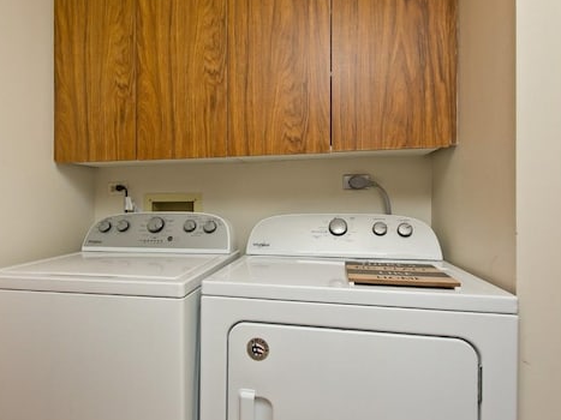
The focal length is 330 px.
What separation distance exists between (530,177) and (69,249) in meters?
1.53

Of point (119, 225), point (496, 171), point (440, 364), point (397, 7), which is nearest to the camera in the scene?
point (440, 364)

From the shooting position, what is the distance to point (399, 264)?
3.47 feet

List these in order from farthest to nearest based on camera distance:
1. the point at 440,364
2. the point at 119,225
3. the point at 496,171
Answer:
the point at 119,225, the point at 496,171, the point at 440,364

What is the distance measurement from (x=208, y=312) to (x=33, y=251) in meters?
0.81

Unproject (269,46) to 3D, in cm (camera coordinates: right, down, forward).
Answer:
(-4, -55, 112)

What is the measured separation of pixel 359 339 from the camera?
702mm

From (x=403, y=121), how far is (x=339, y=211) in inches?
17.6

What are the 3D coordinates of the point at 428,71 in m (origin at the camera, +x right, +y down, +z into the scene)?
(0.45, -0.43, 1.08)

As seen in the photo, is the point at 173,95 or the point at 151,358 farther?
the point at 173,95

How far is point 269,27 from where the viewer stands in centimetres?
112

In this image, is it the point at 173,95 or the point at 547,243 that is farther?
the point at 173,95

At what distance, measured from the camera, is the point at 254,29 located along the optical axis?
3.71ft

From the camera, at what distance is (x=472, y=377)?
0.69 m

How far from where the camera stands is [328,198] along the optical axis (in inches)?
55.9

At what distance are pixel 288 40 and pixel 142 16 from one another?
0.56 metres

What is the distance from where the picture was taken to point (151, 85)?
117 centimetres

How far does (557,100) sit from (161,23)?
1170 millimetres

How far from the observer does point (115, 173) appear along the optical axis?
4.93 ft

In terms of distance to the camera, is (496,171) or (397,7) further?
(397,7)

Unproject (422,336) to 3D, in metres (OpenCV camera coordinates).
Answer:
(0.28, 0.26, 0.70)

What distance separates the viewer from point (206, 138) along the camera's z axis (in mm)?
1162

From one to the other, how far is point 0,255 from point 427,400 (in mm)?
1230
